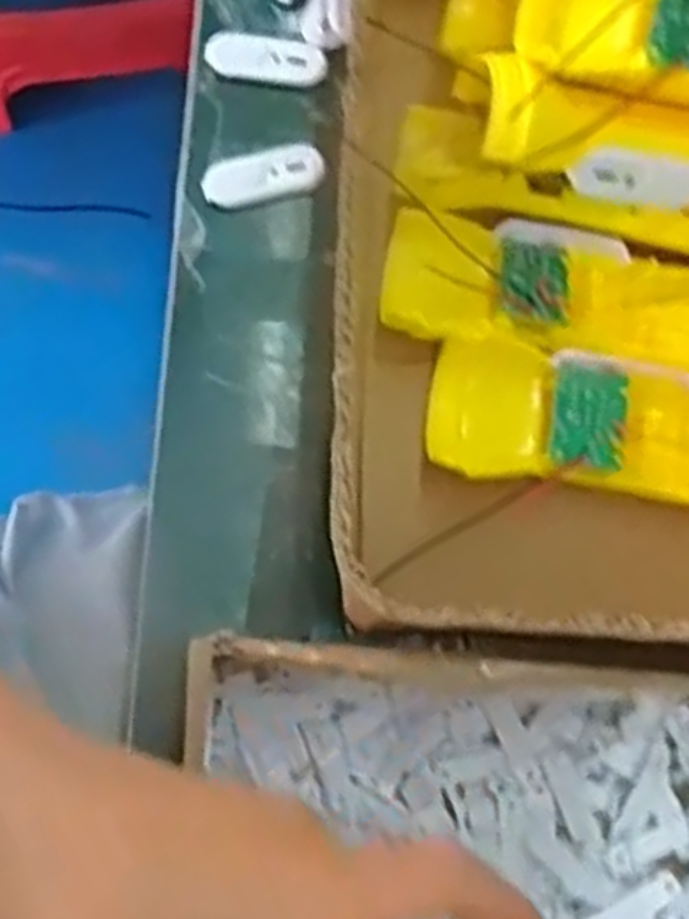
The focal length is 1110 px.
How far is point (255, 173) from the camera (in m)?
0.460
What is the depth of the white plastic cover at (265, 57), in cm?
47.5
